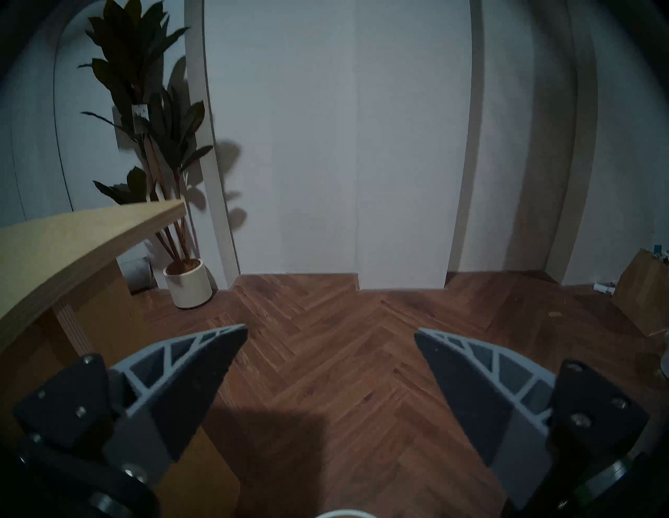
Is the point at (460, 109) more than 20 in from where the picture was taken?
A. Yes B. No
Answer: A
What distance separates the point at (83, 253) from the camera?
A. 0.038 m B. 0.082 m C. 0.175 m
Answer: C
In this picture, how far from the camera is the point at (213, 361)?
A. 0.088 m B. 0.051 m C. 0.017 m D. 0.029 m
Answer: A
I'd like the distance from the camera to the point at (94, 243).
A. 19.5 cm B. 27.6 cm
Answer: A
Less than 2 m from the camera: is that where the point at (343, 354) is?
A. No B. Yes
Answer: B
